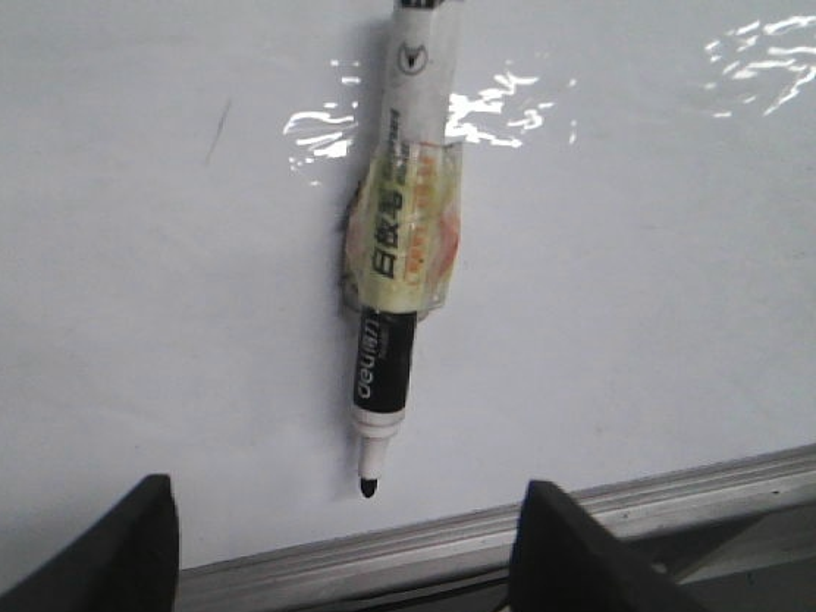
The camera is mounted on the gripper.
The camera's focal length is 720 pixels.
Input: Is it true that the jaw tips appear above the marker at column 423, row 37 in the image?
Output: no
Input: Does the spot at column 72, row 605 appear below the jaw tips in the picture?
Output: yes
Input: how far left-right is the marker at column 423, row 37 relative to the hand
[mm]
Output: 17 mm to the right
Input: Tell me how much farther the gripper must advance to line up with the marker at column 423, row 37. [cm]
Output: 6.8 cm
